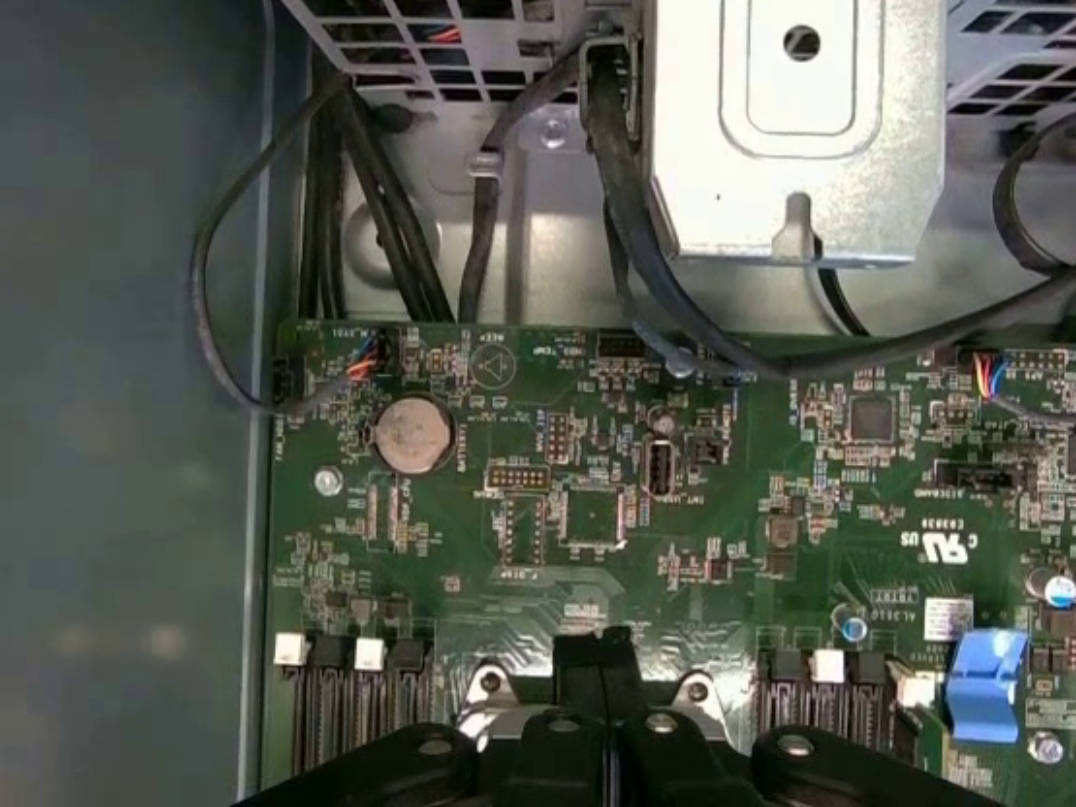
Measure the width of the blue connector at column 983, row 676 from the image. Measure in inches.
0.7
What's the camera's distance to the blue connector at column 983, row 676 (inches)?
7.9
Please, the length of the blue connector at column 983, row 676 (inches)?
1.2
